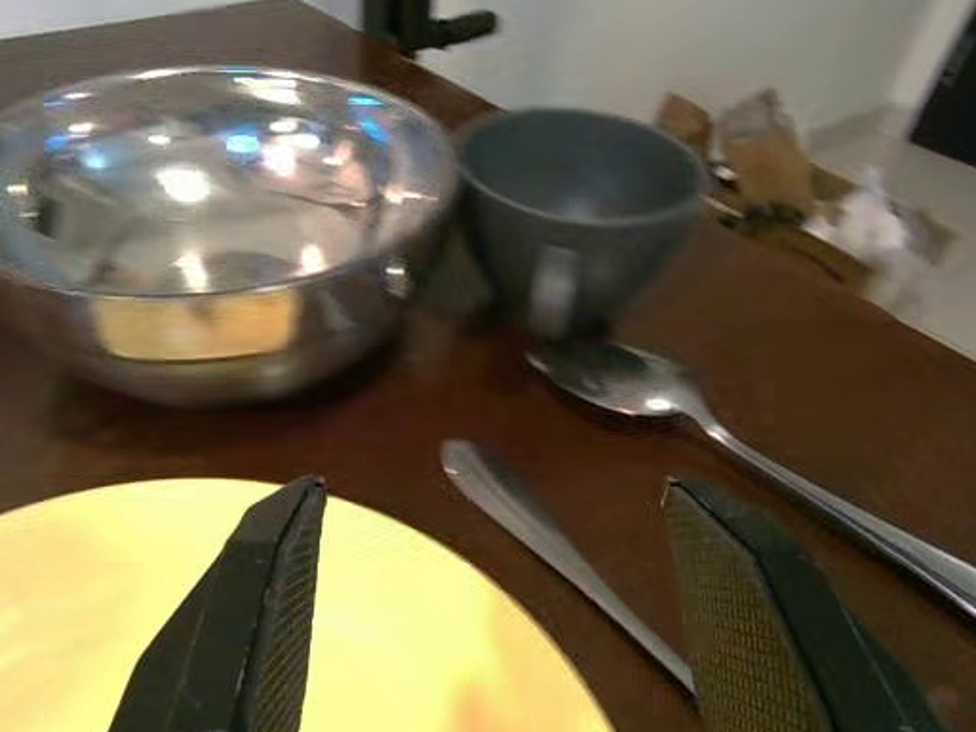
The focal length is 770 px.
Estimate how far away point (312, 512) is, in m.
0.098
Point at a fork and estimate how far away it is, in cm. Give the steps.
Pixel: (562, 554)
Edges: (444, 445), (677, 652)
Span in pixels = √((677 − 444)² + (652 − 445)²) = 312 px
Real span ≈ 9.0 cm
Distance from the camera = focal length × real span / span in pixels = 770 × 9.0 / 312 = 22.2 cm
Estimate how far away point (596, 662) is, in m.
0.191
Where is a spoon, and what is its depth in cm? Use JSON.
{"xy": [752, 459], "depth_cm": 24.0}
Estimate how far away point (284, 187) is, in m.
0.284
